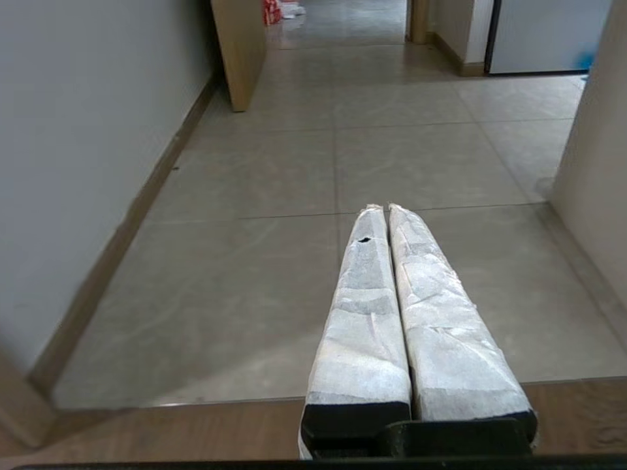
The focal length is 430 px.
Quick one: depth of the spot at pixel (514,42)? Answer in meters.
2.025
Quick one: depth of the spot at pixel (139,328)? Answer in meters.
1.012
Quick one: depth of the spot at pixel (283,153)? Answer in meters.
1.631
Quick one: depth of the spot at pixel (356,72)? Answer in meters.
2.313
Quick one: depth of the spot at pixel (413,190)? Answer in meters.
1.378
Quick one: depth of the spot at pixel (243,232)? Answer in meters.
1.264
